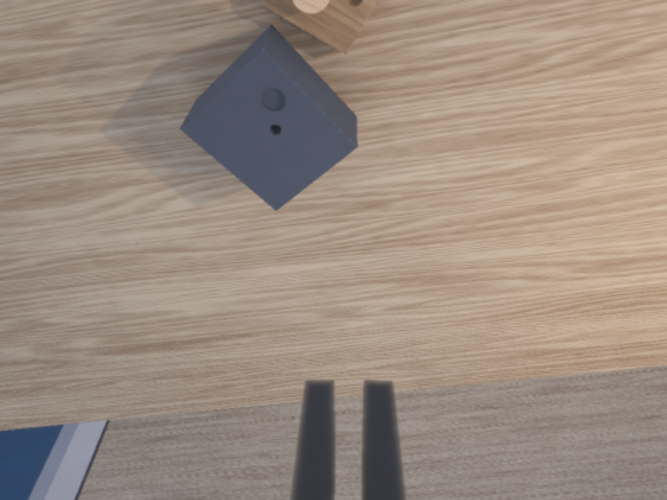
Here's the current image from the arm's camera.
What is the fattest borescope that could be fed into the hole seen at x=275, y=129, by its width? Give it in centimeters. 0.8 cm
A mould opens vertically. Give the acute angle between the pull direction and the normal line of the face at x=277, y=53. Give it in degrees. 89 degrees
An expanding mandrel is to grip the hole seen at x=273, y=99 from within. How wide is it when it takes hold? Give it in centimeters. 1.7 cm
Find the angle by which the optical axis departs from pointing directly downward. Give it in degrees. 39 degrees
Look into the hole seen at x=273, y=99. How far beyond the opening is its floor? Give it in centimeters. 0.3 cm
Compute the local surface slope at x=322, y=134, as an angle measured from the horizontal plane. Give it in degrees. 0 degrees
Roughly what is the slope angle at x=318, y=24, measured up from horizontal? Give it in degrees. 0 degrees
